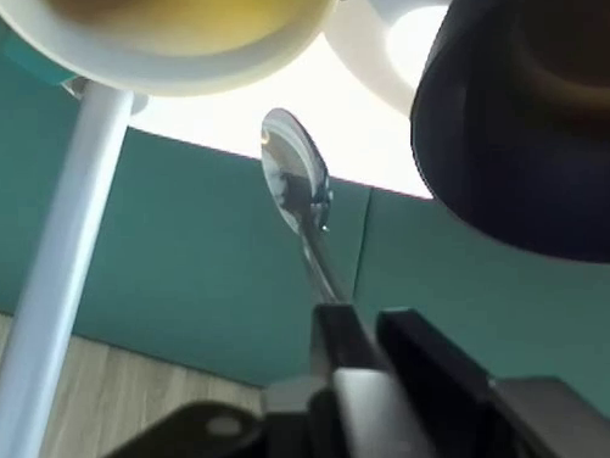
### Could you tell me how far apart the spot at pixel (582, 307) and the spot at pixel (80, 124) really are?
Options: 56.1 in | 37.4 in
56.1 in

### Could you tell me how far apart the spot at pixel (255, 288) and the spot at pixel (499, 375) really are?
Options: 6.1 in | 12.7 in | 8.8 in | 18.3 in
18.3 in

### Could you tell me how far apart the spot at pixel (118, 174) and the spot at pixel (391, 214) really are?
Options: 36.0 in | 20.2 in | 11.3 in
20.2 in

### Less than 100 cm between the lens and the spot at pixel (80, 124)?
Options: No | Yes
Yes

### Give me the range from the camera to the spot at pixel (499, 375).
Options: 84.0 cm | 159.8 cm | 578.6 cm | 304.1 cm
159.8 cm

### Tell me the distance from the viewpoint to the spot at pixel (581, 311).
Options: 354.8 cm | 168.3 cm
168.3 cm

